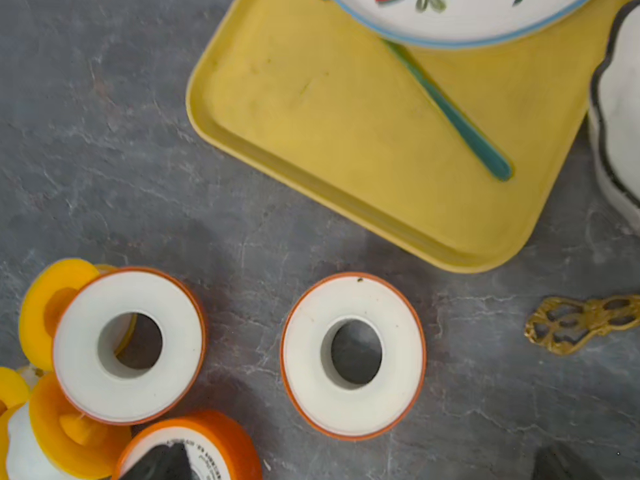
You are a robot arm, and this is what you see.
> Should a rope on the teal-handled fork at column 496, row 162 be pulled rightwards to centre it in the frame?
no
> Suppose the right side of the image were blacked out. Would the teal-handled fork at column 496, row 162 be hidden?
yes
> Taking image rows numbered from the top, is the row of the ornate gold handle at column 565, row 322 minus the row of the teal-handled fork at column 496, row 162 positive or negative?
positive
